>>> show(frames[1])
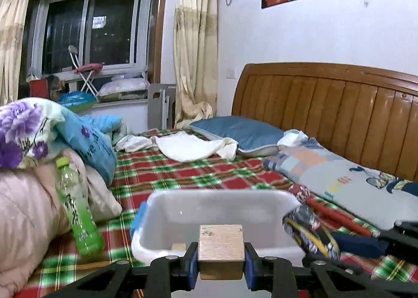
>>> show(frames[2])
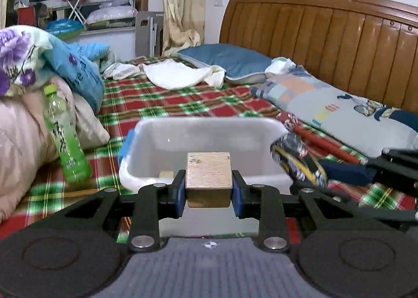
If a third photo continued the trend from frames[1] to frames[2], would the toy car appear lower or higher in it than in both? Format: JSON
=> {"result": "higher"}
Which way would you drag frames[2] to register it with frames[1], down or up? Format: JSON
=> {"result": "down"}
